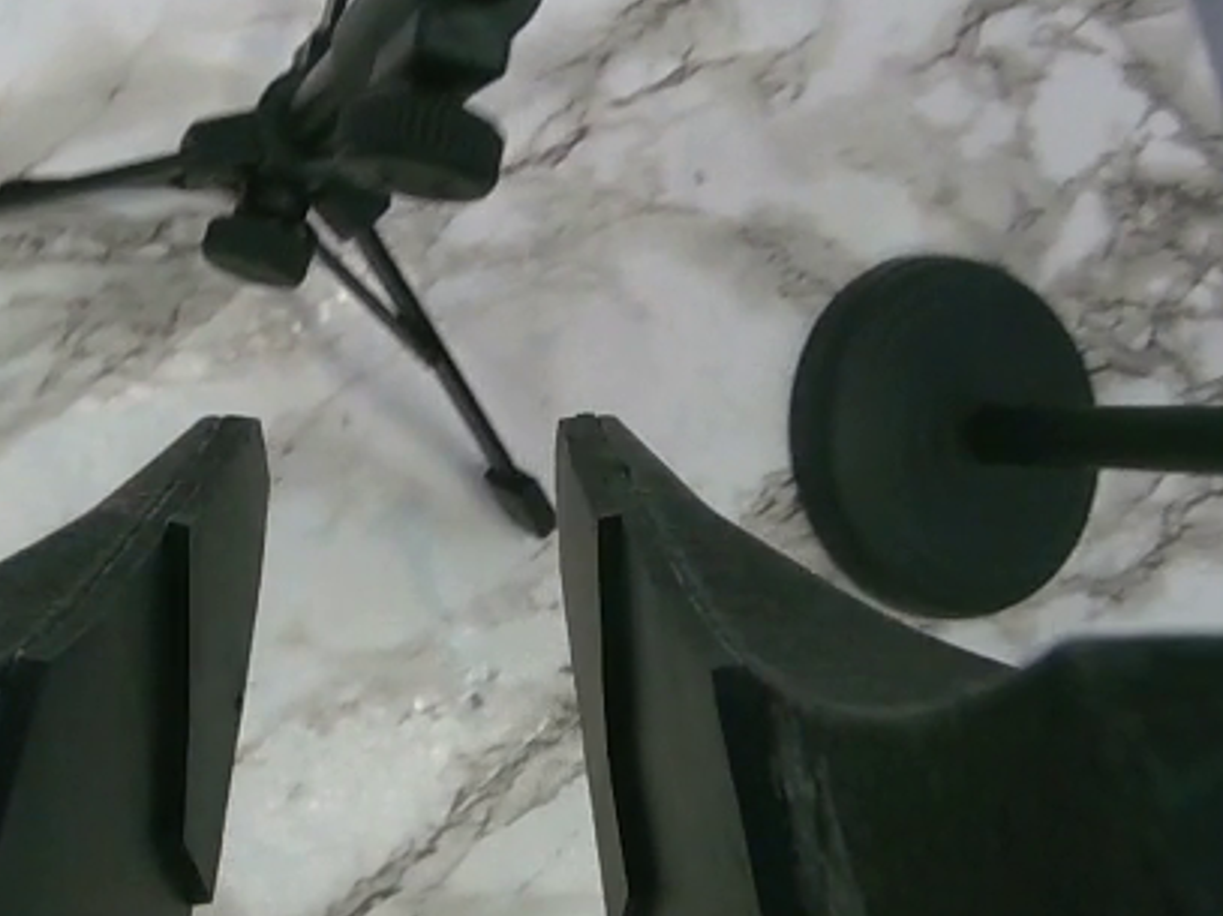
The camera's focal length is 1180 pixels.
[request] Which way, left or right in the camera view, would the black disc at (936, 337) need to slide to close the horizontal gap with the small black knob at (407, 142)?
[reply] Left
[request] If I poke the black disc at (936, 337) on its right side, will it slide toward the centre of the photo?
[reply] Yes
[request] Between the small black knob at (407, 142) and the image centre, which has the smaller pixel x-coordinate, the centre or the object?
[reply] The object
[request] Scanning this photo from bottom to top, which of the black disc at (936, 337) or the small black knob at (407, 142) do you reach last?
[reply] The small black knob
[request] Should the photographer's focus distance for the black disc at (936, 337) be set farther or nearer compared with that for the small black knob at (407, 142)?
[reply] Farther
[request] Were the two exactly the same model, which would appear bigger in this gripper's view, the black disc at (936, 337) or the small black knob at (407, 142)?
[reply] The small black knob
